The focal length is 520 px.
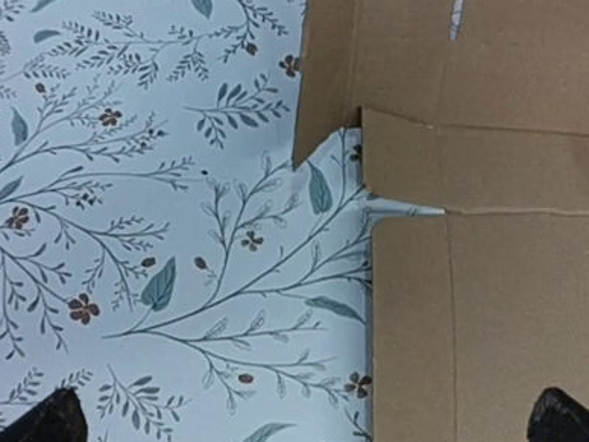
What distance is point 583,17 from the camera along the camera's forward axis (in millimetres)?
261

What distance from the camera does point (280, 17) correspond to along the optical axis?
0.352 m

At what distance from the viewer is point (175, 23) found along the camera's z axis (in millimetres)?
349

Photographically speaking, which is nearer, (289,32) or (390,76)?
(390,76)

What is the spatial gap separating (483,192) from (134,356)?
235 millimetres

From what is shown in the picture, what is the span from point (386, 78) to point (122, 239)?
0.619 ft

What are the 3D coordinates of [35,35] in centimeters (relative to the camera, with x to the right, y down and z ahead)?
(-19.9, -13.6, 34.3)

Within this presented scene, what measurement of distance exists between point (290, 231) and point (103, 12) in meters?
0.219

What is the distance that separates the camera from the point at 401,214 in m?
0.310

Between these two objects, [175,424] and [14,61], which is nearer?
[175,424]

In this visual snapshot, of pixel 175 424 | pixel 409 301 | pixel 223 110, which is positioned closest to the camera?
pixel 175 424

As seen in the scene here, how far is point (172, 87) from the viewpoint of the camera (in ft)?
1.092

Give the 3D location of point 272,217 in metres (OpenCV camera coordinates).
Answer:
(-0.013, -0.002, 0.308)

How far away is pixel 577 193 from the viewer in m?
0.317

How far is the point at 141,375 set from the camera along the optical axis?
0.913ft

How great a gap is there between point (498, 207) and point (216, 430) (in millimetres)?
217

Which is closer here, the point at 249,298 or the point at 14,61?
the point at 249,298

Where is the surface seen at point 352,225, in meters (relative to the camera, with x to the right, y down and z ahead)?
(0.035, 0.003, 0.308)

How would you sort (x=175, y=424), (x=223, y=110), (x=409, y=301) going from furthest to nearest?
(x=223, y=110)
(x=409, y=301)
(x=175, y=424)

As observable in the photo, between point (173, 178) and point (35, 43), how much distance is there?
0.163m

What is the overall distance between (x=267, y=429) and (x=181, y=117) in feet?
0.652

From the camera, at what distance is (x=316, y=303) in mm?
294

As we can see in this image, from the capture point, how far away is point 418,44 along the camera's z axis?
285 mm
